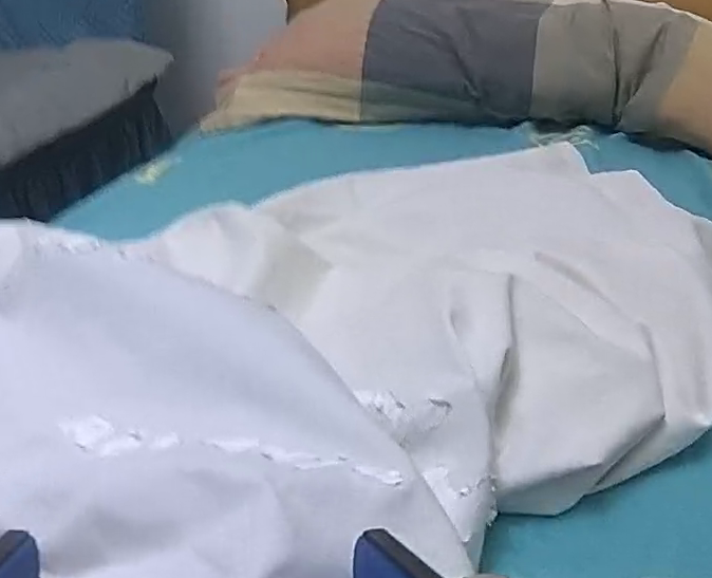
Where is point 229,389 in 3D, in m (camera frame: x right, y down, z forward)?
(-0.037, 0.030, 0.229)

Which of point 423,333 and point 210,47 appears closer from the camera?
point 423,333

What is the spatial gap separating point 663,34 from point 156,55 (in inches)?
26.41

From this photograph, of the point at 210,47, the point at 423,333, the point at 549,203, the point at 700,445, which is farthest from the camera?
the point at 210,47

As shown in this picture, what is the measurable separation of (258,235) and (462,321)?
154 mm

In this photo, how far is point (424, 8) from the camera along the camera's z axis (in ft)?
2.31

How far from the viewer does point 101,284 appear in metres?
0.27

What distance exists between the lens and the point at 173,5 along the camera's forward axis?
1.24 metres

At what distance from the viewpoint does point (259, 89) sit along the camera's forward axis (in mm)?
716

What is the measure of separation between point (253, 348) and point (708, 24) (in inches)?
24.28

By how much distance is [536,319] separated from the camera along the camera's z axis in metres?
0.28

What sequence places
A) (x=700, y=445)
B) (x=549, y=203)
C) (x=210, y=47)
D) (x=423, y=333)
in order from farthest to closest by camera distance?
(x=210, y=47)
(x=549, y=203)
(x=700, y=445)
(x=423, y=333)

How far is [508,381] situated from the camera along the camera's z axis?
25.7 cm

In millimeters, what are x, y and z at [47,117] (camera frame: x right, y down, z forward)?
(-357, -210, 867)

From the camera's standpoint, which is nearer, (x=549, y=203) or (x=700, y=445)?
(x=700, y=445)

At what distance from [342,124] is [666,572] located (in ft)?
1.78

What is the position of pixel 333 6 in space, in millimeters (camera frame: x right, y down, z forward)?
(-14, -283, 756)

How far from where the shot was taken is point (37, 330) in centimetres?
27.8

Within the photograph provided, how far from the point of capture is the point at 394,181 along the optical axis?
50.3cm

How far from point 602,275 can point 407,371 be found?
5.77 inches

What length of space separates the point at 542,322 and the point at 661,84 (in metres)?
0.45

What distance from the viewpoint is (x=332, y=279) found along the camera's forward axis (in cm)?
38.6

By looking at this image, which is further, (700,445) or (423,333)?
(700,445)
